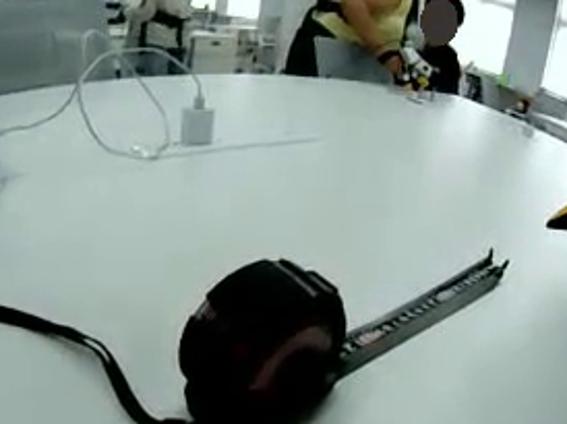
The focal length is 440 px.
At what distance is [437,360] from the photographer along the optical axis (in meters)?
0.29

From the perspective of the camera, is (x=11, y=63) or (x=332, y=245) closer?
(x=332, y=245)

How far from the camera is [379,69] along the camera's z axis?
1.71 meters

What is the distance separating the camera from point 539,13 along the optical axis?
460.9 cm

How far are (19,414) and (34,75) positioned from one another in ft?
3.69

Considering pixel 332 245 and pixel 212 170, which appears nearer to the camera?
pixel 332 245

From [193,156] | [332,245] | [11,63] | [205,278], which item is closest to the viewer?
[205,278]

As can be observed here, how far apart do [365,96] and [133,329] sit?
1.21 m

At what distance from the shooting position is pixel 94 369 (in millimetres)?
236

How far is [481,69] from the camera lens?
16.988ft

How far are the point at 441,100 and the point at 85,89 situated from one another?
56.13 inches

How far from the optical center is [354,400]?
250 mm

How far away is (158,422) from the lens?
0.651 feet

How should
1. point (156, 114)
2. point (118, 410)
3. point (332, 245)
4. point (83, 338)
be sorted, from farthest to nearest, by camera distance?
point (156, 114) > point (332, 245) > point (83, 338) > point (118, 410)

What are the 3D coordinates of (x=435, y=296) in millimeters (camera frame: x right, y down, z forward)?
(128, 67, 348)

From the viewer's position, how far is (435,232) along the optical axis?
49.9 cm

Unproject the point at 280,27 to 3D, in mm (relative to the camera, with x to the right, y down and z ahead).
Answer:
(-7, -2679, 5958)

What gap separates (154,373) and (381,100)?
126.7 cm

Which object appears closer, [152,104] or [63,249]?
[63,249]

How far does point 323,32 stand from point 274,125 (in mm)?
1032

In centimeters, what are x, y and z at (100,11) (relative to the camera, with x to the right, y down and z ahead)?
(-52.6, -63.0, 114.7)

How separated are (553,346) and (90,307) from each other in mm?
392

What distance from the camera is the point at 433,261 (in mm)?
431
